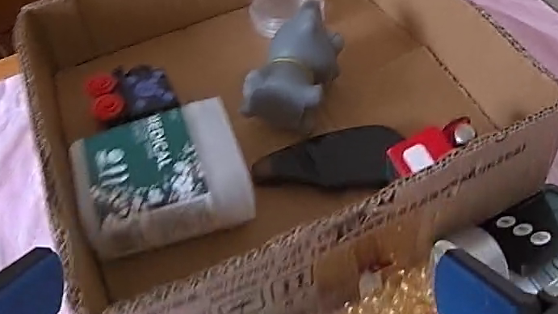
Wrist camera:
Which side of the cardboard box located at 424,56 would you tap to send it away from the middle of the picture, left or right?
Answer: left
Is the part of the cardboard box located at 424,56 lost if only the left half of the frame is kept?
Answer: yes
